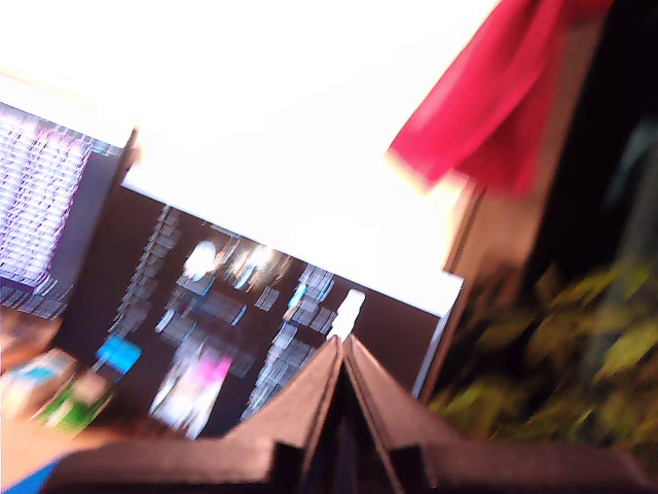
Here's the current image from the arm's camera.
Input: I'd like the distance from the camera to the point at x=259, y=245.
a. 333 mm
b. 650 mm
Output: b
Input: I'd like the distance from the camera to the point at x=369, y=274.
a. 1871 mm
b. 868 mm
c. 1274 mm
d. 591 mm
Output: d
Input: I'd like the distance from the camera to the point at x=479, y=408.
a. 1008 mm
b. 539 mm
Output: b
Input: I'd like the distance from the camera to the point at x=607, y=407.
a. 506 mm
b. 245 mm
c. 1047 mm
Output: a
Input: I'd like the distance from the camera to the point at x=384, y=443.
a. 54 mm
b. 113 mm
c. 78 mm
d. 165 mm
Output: c
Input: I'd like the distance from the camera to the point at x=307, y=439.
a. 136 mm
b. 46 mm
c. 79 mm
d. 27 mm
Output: c
